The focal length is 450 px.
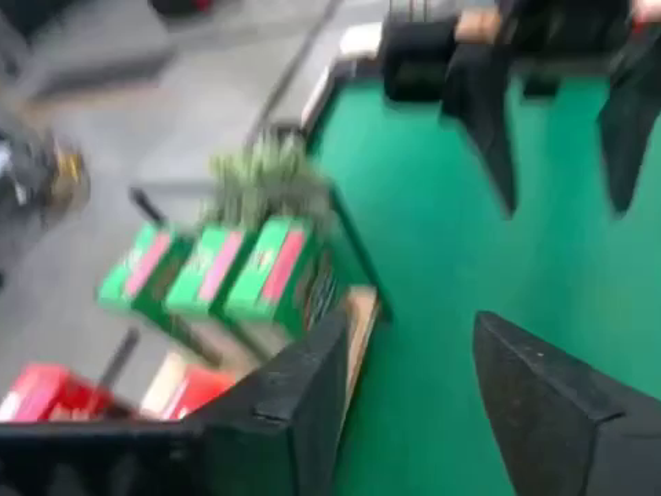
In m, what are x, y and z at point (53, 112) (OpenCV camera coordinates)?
(-2.146, -1.055, 3.664)

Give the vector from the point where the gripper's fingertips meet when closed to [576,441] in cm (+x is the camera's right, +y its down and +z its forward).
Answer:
(1.4, 0.7, -4.9)

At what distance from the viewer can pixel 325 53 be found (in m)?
2.786

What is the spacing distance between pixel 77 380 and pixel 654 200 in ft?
1.714

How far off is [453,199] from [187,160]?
2.261 meters

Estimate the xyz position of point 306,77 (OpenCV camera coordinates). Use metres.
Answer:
(-0.137, -1.009, 2.676)

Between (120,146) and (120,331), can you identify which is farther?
(120,146)

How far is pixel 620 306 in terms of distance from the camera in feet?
1.196

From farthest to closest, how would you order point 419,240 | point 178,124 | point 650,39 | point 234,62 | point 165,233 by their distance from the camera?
point 234,62 > point 178,124 > point 419,240 > point 165,233 > point 650,39

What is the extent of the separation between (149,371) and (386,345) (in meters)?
1.406

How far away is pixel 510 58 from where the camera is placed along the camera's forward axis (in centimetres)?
23.3

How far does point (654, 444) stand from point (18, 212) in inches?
128.85

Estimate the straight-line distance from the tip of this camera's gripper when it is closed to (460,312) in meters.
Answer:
0.328

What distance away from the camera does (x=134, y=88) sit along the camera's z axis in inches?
135.10

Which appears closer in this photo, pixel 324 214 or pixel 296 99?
pixel 324 214

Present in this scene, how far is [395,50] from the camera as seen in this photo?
0.243 metres

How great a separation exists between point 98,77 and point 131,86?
56.5cm

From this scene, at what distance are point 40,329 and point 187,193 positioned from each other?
872 millimetres

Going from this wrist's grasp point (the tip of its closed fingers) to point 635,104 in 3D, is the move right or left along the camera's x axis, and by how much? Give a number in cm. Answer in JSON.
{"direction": "right", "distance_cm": 13.3}

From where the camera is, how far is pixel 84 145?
10.167 feet

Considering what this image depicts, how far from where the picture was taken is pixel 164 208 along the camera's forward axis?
90.85 inches

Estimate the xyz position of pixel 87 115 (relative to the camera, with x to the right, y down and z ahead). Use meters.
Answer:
(-1.757, -0.966, 3.406)

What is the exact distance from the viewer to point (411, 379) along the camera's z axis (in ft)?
1.287

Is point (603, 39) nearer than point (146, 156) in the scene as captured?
Yes

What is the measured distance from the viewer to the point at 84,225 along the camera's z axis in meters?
2.460

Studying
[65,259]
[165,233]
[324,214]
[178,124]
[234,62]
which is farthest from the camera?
[234,62]

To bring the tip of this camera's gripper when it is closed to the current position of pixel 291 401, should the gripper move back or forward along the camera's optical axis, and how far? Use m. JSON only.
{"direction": "back", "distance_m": 0.044}
